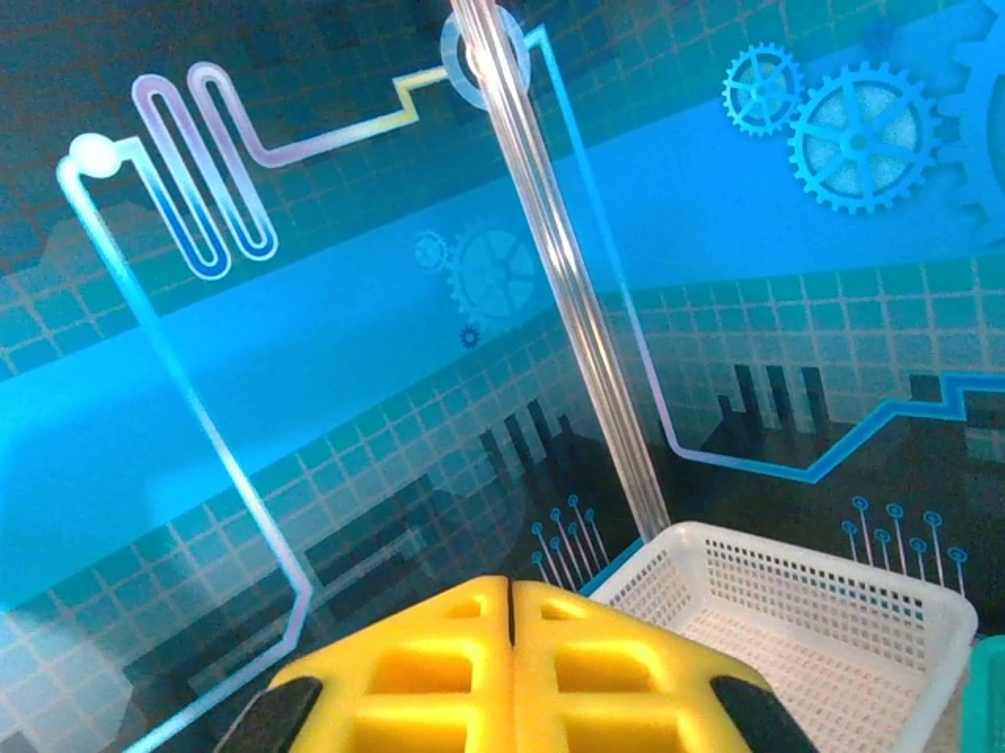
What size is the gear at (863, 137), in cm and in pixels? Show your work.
Real size ≈ 11.5 cm
Edge pixels: (820, 89), (910, 190)
Apparent size = √((910 - 820)² + (190 - 89)²) = 135 px
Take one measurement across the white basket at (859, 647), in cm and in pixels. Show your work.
Real size ≈ 35.1 cm
Edge pixels: (599, 588), (954, 690)
Apparent size = √((954 - 599)² + (690 - 588)²) = 369 px
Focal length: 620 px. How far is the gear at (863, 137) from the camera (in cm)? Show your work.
Distance from the camera = focal length · real size / apparent size = 620 · 11.5 / 135 = 52.8 cm
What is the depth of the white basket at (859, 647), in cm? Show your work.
Distance from the camera = focal length · real size / apparent size = 620 · 35.1 / 369 = 59.0 cm
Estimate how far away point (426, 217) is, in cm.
76.1
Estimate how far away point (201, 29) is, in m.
0.612
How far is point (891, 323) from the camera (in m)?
0.574
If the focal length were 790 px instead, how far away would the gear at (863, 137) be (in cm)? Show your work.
Distance from the camera = focal length · real size / apparent size = 790 · 11.5 / 135 = 67.3 cm
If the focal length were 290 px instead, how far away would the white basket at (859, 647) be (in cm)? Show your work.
Distance from the camera = focal length · real size / apparent size = 290 · 35.1 / 369 = 27.6 cm
